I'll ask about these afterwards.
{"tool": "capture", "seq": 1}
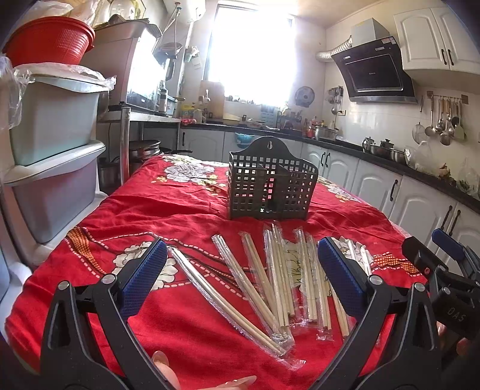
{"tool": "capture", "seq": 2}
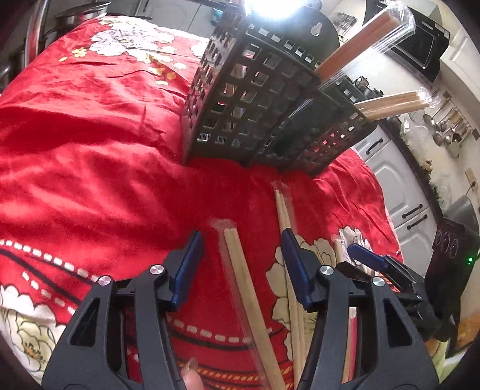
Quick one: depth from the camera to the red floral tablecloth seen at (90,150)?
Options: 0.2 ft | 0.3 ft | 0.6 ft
0.3 ft
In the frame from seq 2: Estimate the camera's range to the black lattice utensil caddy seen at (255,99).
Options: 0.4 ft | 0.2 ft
0.4 ft
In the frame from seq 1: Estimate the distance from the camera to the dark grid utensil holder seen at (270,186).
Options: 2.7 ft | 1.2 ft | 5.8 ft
1.2 ft
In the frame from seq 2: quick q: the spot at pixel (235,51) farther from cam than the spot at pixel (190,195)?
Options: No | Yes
No
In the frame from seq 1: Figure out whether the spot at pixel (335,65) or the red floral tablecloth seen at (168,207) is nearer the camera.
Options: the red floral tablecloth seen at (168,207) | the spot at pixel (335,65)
the red floral tablecloth seen at (168,207)
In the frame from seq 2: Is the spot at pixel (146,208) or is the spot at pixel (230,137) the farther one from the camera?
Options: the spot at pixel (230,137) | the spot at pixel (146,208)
the spot at pixel (230,137)
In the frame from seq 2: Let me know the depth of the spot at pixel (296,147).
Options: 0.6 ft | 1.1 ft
0.6 ft
